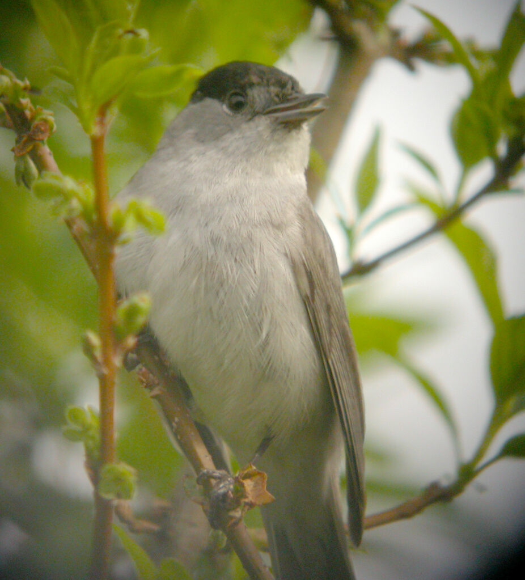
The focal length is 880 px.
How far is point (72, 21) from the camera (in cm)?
13.1
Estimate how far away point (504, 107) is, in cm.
18.8
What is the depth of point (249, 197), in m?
0.205
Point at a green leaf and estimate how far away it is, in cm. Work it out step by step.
Pixel: (472, 257)
Edge pixels: (414, 187), (502, 318)
Size in pixels = √((502 − 414)² + (318 − 187)²) = 158 px
Actual size ≈ 3.5 cm
Depth = focal length × actual size / size in pixels = 880 × 3.5 / 158 = 19.5 cm
